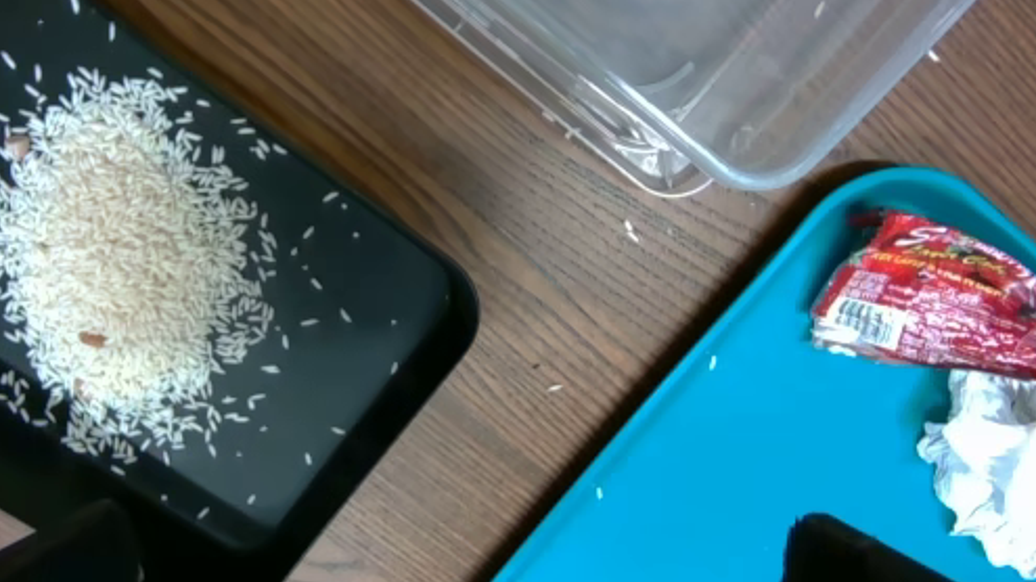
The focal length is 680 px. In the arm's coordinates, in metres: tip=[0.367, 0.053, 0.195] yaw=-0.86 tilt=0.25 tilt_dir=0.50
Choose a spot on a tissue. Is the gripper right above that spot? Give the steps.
Tissue: pixel (1026, 453)
Going straight down, the gripper lands at: (435, 281)
Error right in the picture ≈ 0.242 m
Error up in the picture ≈ -0.066 m
Picture right, in the arm's axes = (cos(yaw), sin(yaw)) = (cos(-0.86), sin(-0.86)) = (0.652, -0.758)
Picture up, in the arm's axes = (-sin(yaw), cos(yaw)) = (0.758, 0.652)
Move = error right × picture right + error up × picture up = 0.242 × (0.652, -0.758) + (-0.066) × (0.758, 0.652) = (0.108, -0.226) m
New position = tip + move = (0.367, 0.053) + (0.108, -0.226) = (0.475, -0.173) m
Distance to move = √(0.108² + (-0.226)²) = 0.250 m
Lined up (within 0.02 m)? 0.250 ≥ 0.02, so no
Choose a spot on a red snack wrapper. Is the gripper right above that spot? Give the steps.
Red snack wrapper: pixel (932, 300)
Going straight down, the gripper lands at: (435, 281)
Error right in the picture ≈ 0.200 m
Error up in the picture ≈ -0.003 m
Picture right, in the arm's axes = (cos(yaw), sin(yaw)) = (cos(-0.86), sin(-0.86)) = (0.652, -0.758)
Picture up, in the arm's axes = (-sin(yaw), cos(yaw)) = (0.758, 0.652)
Move = error right × picture right + error up × picture up = 0.200 × (0.652, -0.758) + (-0.003) × (0.758, 0.652) = (0.128, -0.154) m
New position = tip + move = (0.367, 0.053) + (0.128, -0.154) = (0.495, -0.101) m
Distance to move = √(0.128² + (-0.154)²) = 0.200 m
Lined up (within 0.02 m)? 0.200 ≥ 0.02, so no
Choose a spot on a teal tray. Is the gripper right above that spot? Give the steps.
Teal tray: pixel (769, 436)
Going straight down, the gripper lands at: (435, 281)
Error right in the picture ≈ 0.152 m
Error up in the picture ≈ -0.073 m
Picture right, in the arm's axes = (cos(yaw), sin(yaw)) = (cos(-0.86), sin(-0.86)) = (0.652, -0.758)
Picture up, in the arm's axes = (-sin(yaw), cos(yaw)) = (0.758, 0.652)
Move = error right × picture right + error up × picture up = 0.152 × (0.652, -0.758) + (-0.073) × (0.758, 0.652) = (0.044, -0.163) m
New position = tip + move = (0.367, 0.053) + (0.044, -0.163) = (0.411, -0.110) m
Distance to move = √(0.044² + (-0.163)²) = 0.169 m
Lined up (within 0.02 m)? 0.169 ≥ 0.02, so no
